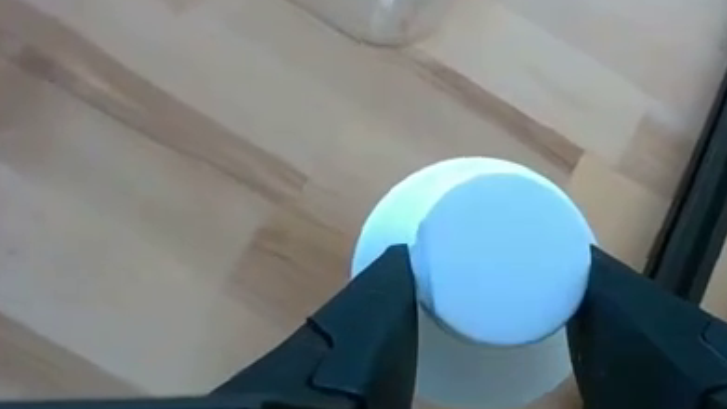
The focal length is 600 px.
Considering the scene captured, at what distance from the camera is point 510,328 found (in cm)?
9.0

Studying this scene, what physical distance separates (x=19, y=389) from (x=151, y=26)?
14.7cm

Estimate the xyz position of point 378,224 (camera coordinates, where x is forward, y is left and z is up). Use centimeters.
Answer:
(12.4, -0.3, -0.4)

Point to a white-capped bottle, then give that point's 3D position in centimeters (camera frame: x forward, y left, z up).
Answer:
(497,261), at (9.1, -2.1, -0.9)

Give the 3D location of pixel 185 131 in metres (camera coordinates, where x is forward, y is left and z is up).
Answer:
(0.257, 0.071, 0.030)

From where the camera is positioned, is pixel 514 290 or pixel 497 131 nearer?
pixel 514 290

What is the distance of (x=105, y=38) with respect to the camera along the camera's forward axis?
0.860ft

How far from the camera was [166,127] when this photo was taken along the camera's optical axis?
0.842ft

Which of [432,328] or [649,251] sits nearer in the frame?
[432,328]

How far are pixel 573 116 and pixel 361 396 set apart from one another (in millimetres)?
234

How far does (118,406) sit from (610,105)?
27.1cm

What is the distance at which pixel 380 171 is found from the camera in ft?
0.845

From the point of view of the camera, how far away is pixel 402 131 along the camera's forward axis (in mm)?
262

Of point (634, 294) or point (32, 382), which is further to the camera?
point (32, 382)

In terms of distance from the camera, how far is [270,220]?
0.827 ft

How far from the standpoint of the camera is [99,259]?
246mm

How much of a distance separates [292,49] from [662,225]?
18.3 centimetres

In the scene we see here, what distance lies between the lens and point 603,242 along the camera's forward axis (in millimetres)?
257
